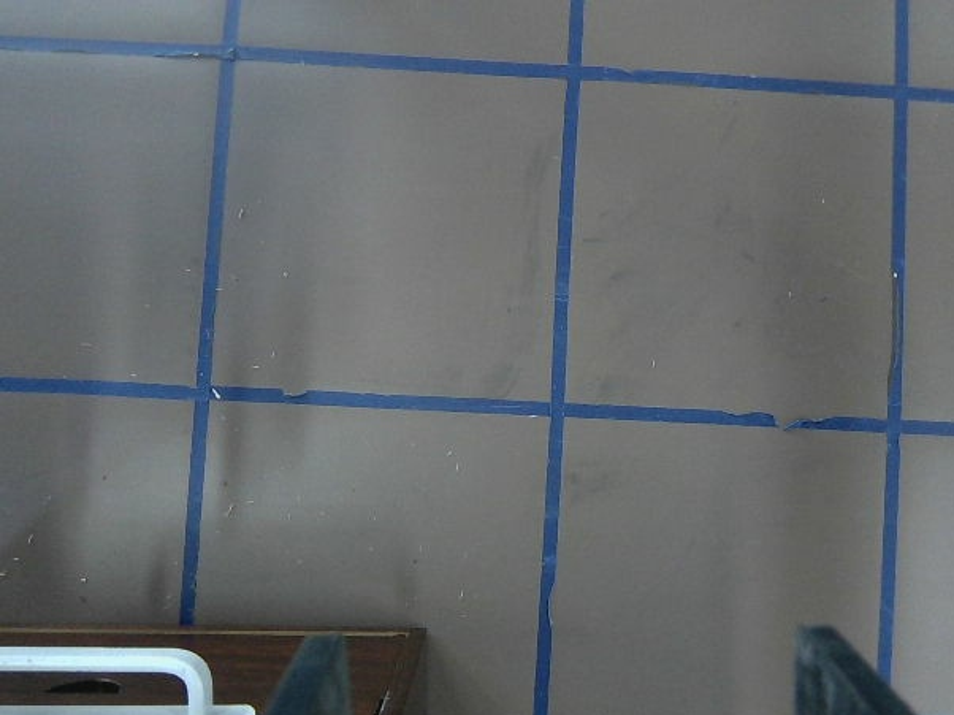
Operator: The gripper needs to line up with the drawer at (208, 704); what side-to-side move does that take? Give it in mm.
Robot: 162mm to the left or so.
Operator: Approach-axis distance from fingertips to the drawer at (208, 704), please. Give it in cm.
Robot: About 18.6cm, forward only.
